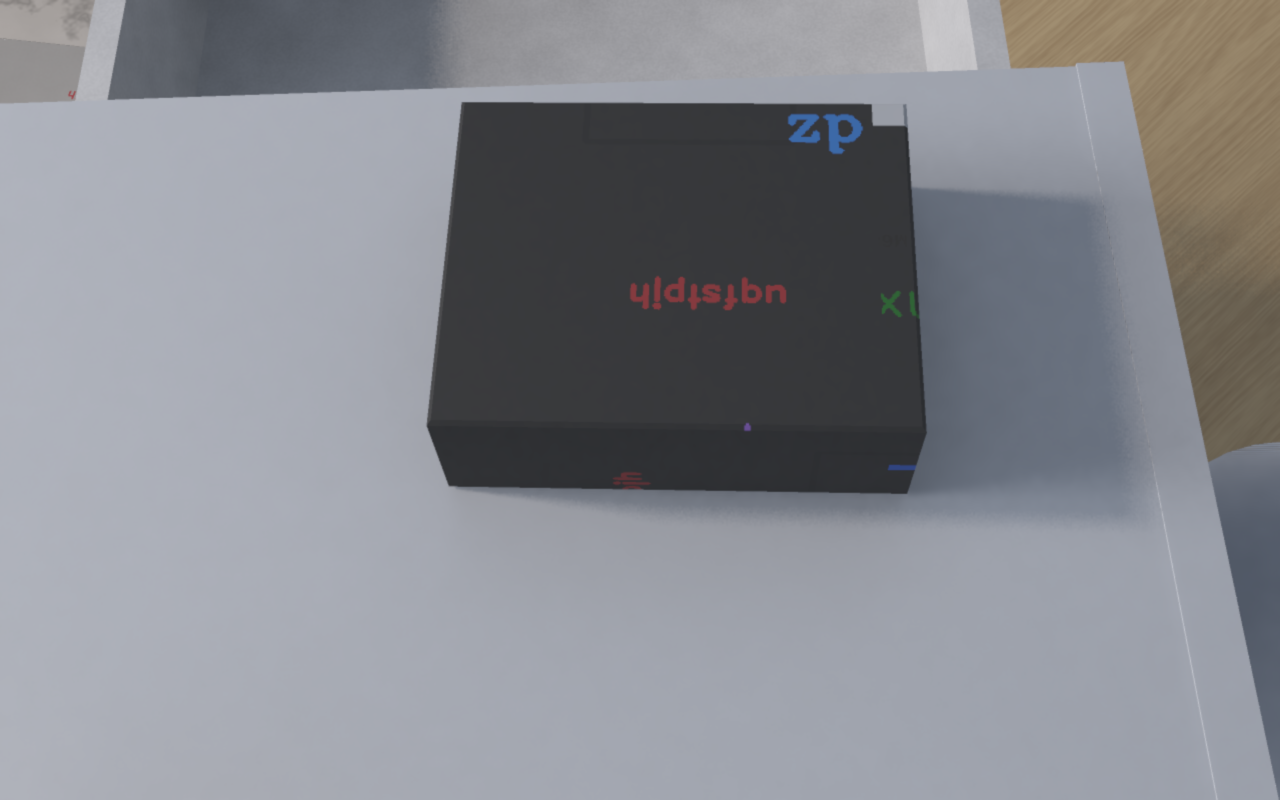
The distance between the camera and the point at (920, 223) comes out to 31.1 centimeters.
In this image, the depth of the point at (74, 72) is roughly 53.1 centimeters.
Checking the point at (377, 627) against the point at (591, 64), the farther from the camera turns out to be the point at (591, 64).
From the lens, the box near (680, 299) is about 27.1 centimeters away.
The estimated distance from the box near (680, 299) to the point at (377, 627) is 8.3 centimeters.
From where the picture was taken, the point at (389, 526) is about 28.3 centimeters away.
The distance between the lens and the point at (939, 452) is 28.7 centimeters.
